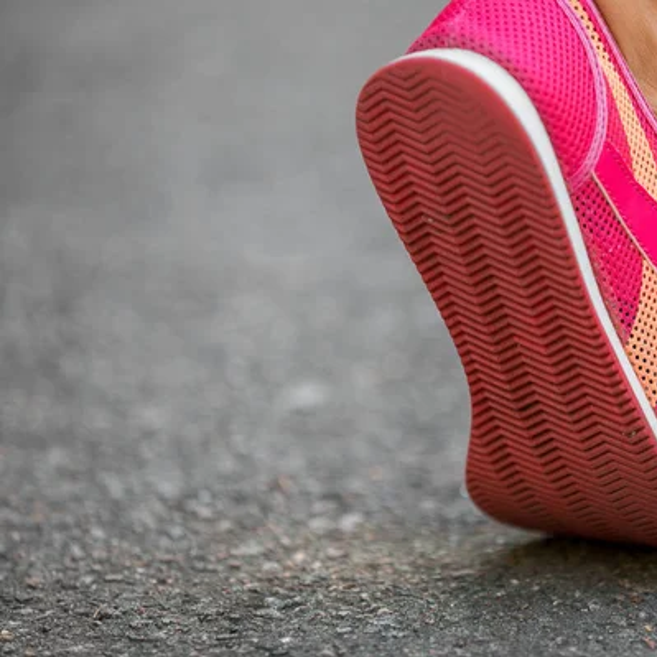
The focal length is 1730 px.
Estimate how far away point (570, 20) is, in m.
0.682
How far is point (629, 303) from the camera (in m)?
0.682
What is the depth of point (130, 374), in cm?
100.1
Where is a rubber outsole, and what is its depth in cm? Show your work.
Pixel: (521, 318)
Edge pixels: (397, 61), (624, 540)
Size in pixels = sqrt((624 - 397)^2 + (540 - 61)^2) = 530 px
Actual size: about 20.8 cm
Distance = focal length * actual size / size in pixels = 1730 * 20.8 / 530 = 67.9 cm
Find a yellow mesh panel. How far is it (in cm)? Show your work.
Pixel: (649, 335)
Edge pixels: (649, 265), (649, 402)
Size in pixels = 402 - 265 = 137 px
Actual size: about 5.5 cm
Distance = focal length * actual size / size in pixels = 1730 * 5.5 / 137 = 69.5 cm
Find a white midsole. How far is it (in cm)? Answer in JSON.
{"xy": [580, 252], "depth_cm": 66.5}
